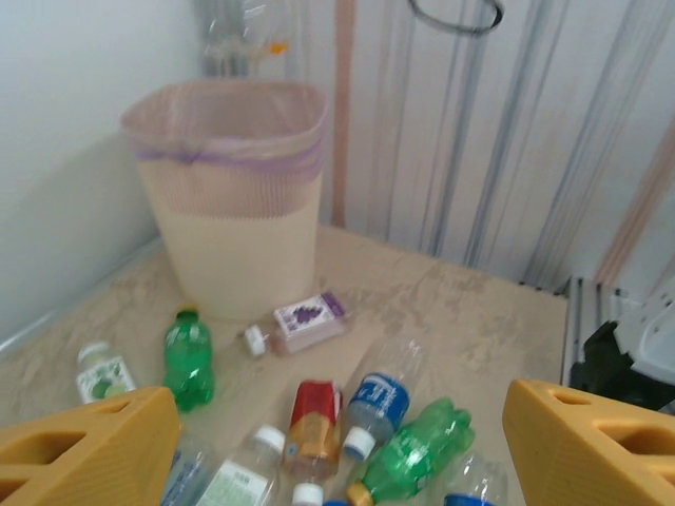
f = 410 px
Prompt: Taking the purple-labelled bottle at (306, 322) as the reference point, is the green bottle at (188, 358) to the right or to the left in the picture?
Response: left

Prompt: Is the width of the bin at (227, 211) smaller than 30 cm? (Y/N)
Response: Y

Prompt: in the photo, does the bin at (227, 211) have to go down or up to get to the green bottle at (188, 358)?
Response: down

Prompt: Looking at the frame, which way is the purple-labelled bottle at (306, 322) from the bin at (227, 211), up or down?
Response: down

